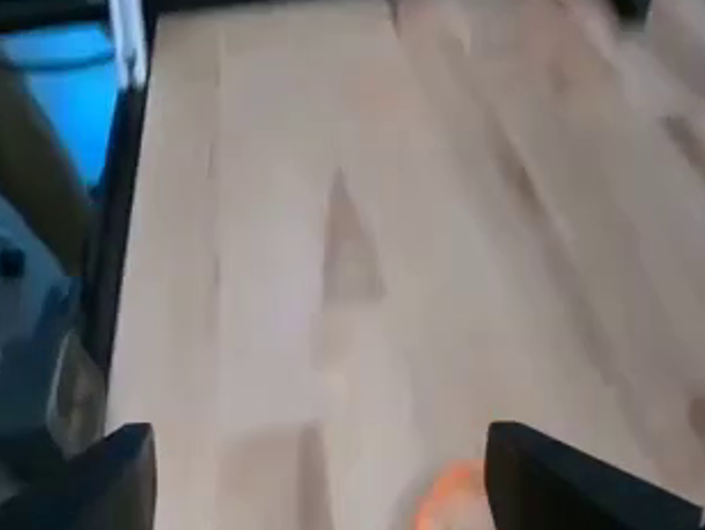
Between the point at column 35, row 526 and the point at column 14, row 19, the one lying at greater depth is the point at column 14, row 19.
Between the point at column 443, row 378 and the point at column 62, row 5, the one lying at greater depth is the point at column 62, row 5.
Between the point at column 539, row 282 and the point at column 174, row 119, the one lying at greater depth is the point at column 174, row 119.
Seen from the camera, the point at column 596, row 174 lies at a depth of 43.5 centimeters.
